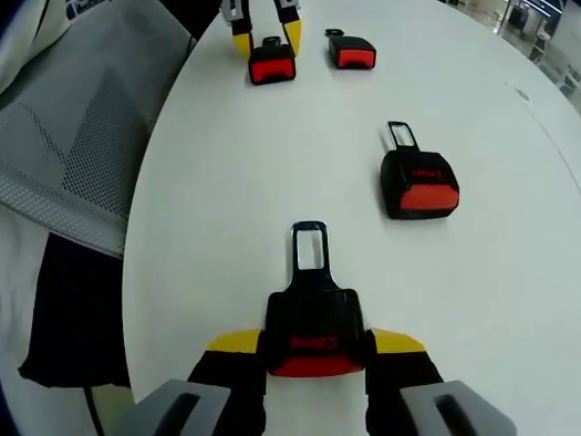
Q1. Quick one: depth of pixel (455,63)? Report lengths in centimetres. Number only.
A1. 29.2

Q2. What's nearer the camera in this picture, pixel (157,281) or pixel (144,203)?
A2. pixel (157,281)

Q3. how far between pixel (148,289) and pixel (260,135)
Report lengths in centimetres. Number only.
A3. 15.6

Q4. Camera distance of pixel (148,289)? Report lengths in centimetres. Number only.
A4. 14.4

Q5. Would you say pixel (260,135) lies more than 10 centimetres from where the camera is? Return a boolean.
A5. true

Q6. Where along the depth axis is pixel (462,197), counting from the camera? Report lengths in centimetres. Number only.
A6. 15.9

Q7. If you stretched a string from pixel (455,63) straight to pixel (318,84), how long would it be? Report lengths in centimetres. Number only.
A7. 31.7

